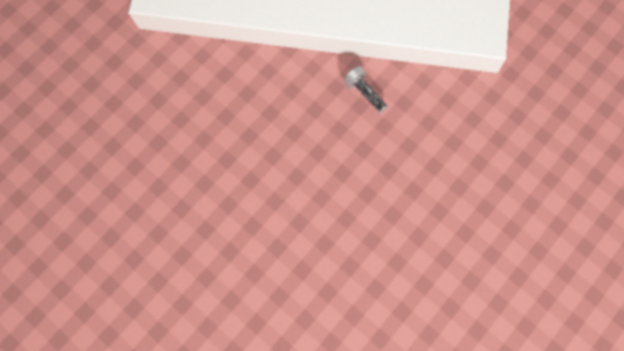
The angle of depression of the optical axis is 77 degrees.
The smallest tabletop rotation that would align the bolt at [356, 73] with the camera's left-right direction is 50 degrees.
